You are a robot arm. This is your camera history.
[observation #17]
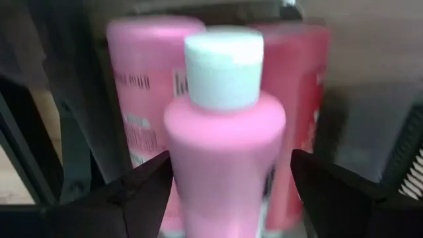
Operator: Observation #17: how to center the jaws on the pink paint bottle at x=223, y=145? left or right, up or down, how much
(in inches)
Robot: Shift it 0.3 in left and 0.9 in up.
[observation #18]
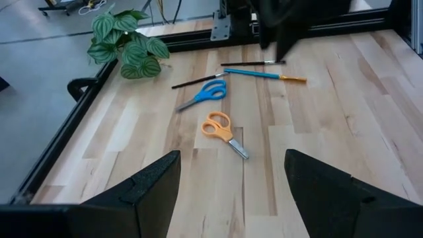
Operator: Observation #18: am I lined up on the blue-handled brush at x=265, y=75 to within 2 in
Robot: no
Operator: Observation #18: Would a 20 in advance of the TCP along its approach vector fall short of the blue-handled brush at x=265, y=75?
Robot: no
